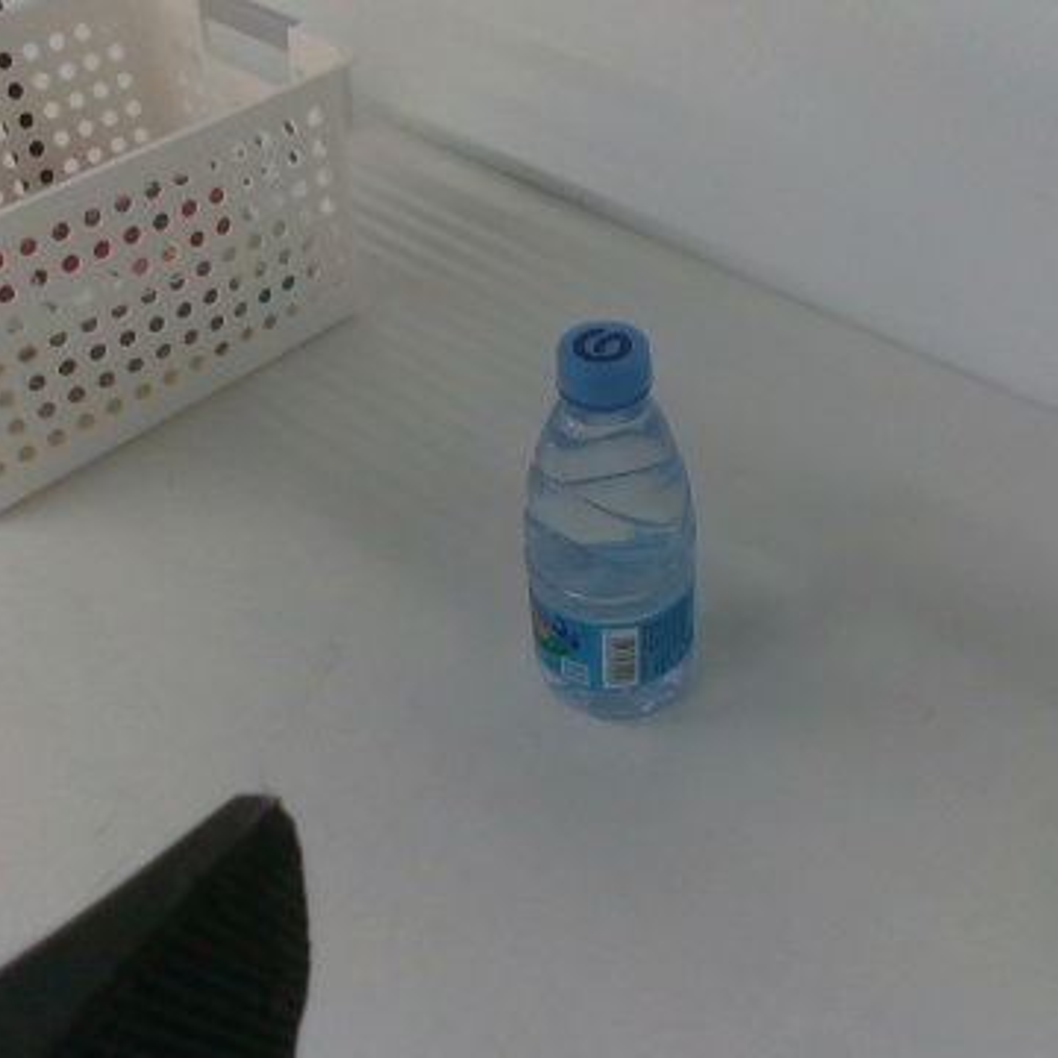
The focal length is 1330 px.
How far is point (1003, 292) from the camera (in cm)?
66.5
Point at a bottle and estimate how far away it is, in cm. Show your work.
Location: (606, 489)
Edge pixels: (524, 521), (692, 521)
Size in the image = 692 - 524 = 168 px
True size: about 5.8 cm
Distance from the camera = focal length * true size / size in the image = 1330 * 5.8 / 168 = 45.9 cm
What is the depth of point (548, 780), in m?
0.508
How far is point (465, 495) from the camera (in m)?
0.621
